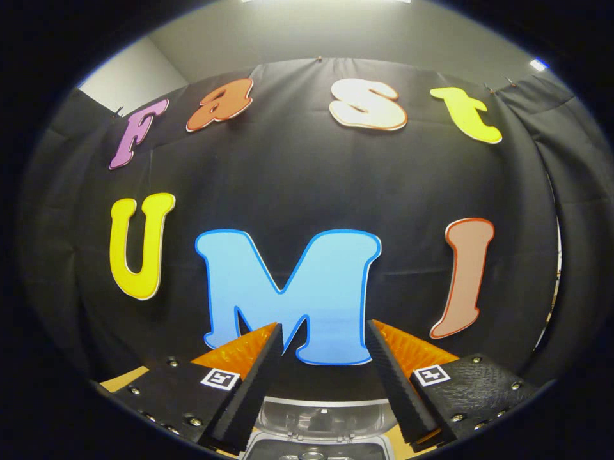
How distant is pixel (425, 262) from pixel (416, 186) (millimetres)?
160 millimetres
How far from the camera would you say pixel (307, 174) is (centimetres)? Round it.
36 centimetres
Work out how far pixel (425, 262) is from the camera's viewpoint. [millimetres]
309 millimetres
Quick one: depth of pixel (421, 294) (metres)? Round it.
0.30 metres
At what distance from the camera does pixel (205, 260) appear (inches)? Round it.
14 inches
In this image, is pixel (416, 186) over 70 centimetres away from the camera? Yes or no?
no
